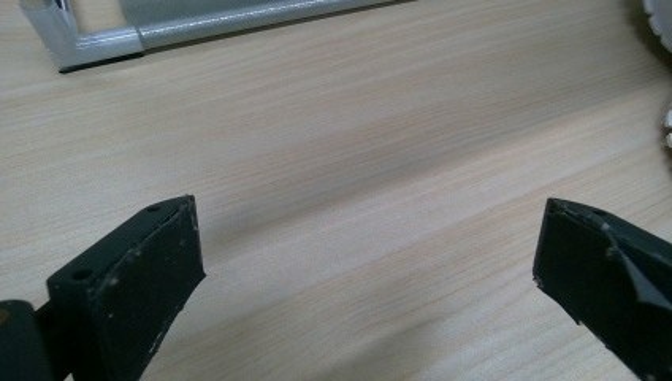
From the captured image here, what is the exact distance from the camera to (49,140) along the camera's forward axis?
0.445 ft

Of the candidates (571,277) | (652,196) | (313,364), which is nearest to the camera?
(571,277)

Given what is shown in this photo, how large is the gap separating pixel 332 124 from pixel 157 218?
0.097 metres

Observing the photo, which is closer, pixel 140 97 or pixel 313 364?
pixel 313 364

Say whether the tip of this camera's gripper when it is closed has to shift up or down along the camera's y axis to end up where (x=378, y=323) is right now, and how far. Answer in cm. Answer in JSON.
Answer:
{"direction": "down", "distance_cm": 3.8}

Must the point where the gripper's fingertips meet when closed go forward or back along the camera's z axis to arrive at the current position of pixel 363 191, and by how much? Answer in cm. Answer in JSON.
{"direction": "forward", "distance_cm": 3.0}

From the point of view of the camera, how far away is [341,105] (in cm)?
16.3

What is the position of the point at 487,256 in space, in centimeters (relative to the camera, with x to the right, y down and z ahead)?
(6.0, 2.6, 13.7)

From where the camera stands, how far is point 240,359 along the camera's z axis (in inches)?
4.28

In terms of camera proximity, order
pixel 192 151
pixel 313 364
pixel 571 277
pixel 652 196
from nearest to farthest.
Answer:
pixel 571 277 < pixel 313 364 < pixel 192 151 < pixel 652 196

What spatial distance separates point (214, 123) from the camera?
149mm

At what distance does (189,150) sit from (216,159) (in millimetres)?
12

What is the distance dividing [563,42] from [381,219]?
176 millimetres

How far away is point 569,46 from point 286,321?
22.8 cm

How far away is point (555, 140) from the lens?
17.1 cm

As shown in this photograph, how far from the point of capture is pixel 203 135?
0.478ft

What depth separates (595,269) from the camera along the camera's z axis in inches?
2.79

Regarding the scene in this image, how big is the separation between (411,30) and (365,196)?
0.112 metres

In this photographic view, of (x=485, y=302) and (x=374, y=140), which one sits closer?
(x=485, y=302)

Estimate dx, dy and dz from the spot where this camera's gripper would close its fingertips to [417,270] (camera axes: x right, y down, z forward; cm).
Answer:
(2.1, 2.3, 1.6)

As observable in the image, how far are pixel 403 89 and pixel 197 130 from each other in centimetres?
10.0

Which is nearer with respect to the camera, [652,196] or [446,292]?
[446,292]

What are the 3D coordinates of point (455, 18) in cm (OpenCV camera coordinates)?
(7.2, -10.4, 20.7)

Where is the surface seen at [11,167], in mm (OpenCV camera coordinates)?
(-122, -9, 129)

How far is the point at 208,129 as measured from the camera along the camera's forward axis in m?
0.147

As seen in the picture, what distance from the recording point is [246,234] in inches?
5.05

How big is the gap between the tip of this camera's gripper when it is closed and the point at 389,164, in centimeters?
4.4
